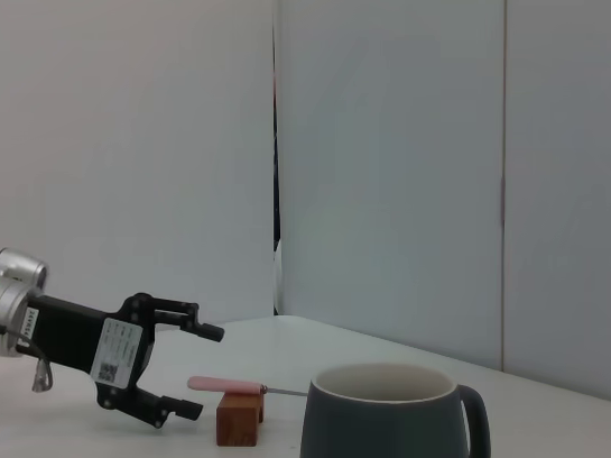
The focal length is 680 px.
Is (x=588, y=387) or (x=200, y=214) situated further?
(x=200, y=214)

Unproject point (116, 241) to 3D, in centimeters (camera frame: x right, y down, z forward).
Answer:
(-24.4, 1.7, 87.8)

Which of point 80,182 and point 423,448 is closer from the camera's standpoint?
point 423,448

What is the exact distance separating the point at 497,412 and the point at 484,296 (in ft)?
0.536

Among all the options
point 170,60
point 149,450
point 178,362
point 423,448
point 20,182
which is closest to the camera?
point 423,448

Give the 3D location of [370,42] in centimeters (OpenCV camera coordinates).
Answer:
(7.9, -22.8, 83.6)

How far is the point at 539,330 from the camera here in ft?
2.179

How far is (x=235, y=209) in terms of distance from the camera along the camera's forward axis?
97.0 cm

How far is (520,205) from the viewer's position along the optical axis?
2.207 feet

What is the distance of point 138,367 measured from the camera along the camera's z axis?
0.505 m

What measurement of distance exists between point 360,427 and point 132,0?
0.720 m

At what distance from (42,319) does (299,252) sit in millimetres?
512

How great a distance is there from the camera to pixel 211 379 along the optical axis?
1.768 feet

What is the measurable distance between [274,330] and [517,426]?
413 millimetres

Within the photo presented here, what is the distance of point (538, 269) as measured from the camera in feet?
2.165

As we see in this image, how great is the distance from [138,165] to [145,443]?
46.4 centimetres

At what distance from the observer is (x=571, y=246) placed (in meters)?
0.631

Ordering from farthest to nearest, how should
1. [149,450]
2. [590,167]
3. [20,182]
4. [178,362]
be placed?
[20,182], [178,362], [590,167], [149,450]

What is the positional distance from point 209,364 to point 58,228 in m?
0.269

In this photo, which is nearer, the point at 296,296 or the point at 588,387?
the point at 588,387

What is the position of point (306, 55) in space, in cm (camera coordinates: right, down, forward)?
(0.2, -23.9, 94.1)

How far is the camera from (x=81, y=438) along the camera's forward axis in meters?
0.514

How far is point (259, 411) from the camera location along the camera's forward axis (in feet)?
1.719
